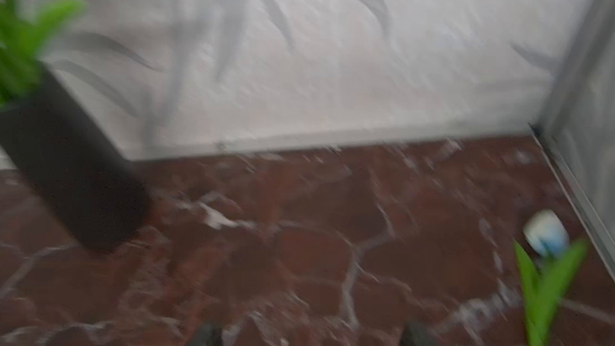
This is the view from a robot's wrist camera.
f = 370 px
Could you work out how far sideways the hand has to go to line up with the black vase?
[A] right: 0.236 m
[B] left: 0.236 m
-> B
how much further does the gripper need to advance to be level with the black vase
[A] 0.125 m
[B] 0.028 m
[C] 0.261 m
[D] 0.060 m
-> C
